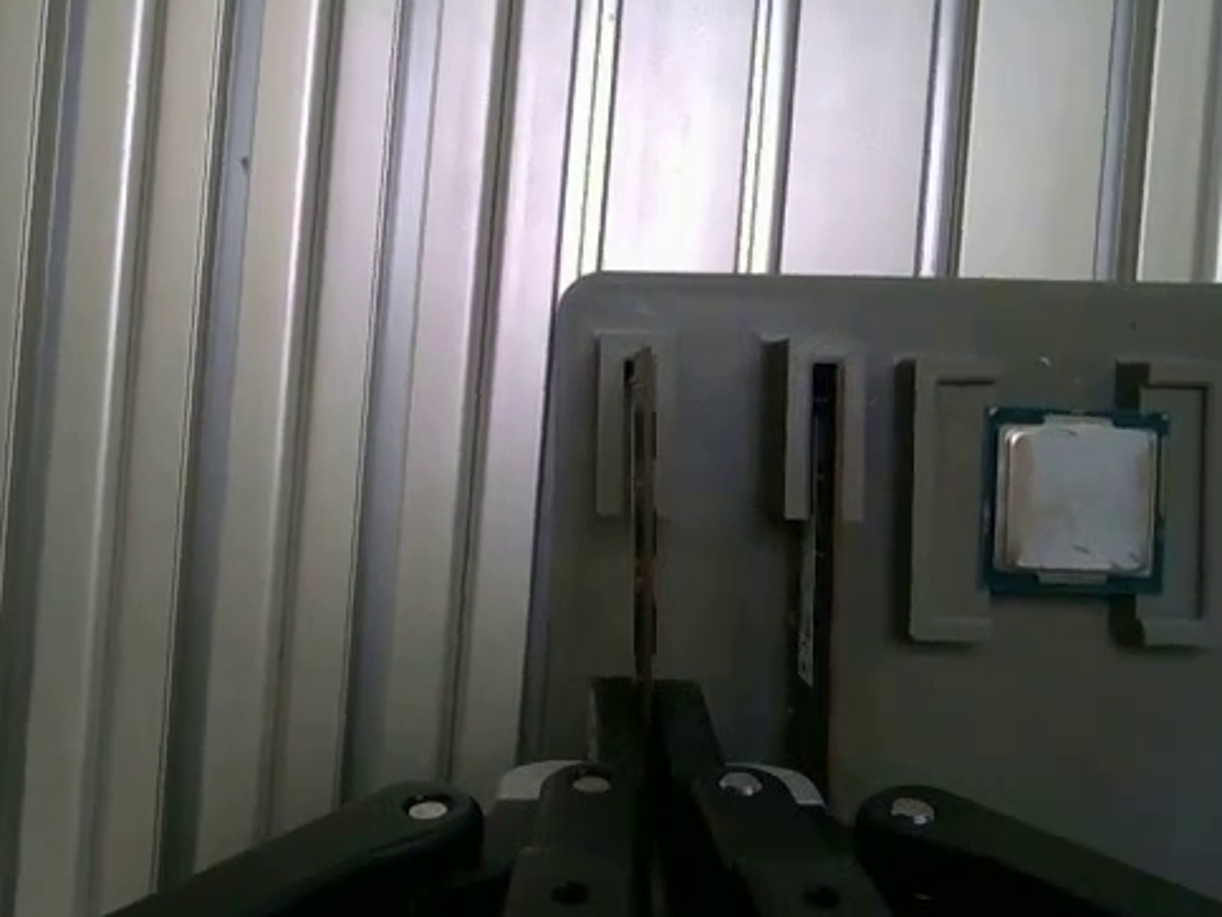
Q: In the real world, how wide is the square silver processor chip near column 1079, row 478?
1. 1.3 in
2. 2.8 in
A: 1. 1.3 in
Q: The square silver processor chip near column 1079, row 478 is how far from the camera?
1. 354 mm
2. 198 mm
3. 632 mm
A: 2. 198 mm
